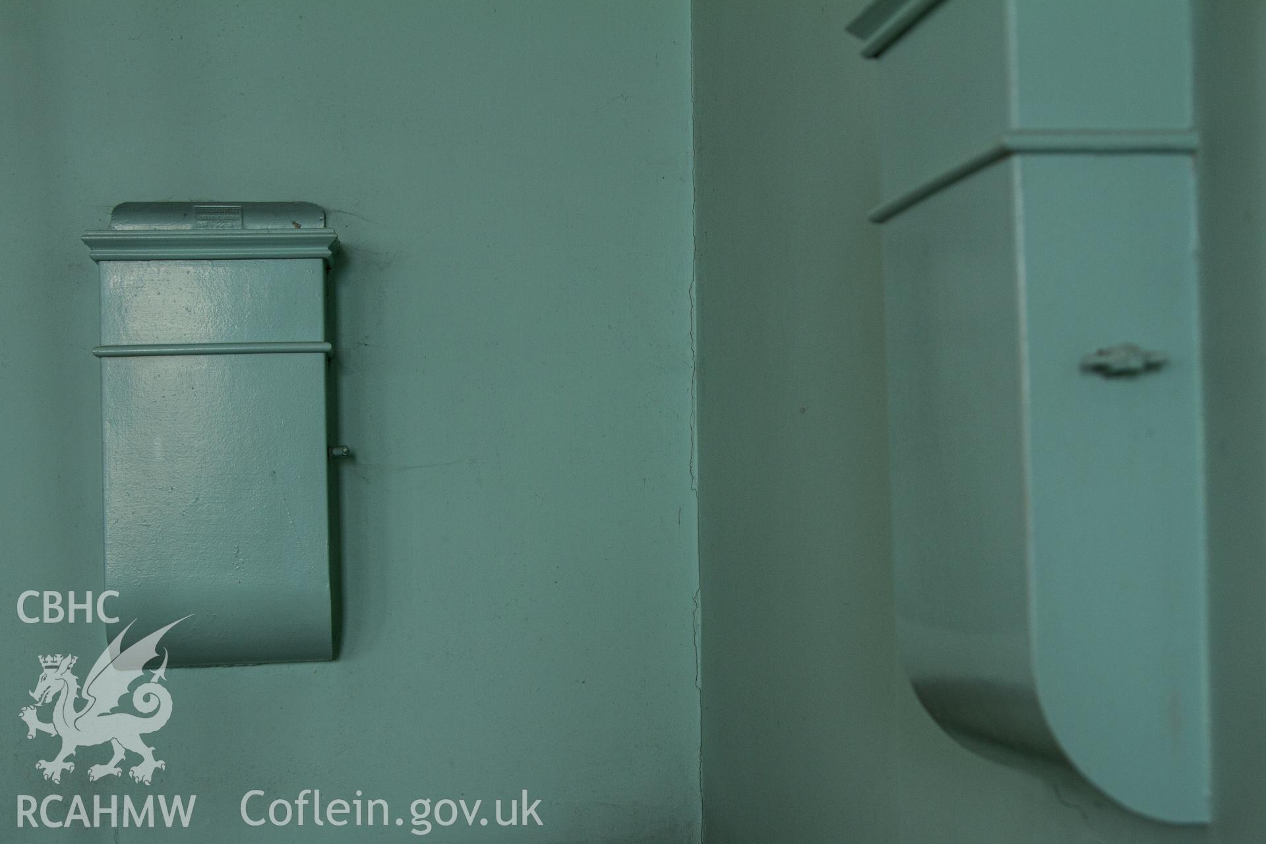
Input: For this image, determine the depth of the green painted ventilation box at (217,426). No need to be exact.
Output: 1.6m
Input: For this image, determine the depth of the point at (1061,159). No need to be exact.
Output: 0.9m
Input: For this image, determine the depth of the point at (30,128). No need to be exact.
Output: 1.7m
Input: For this image, determine the depth of the point at (135,514). No need to be exact.
Output: 1.6m
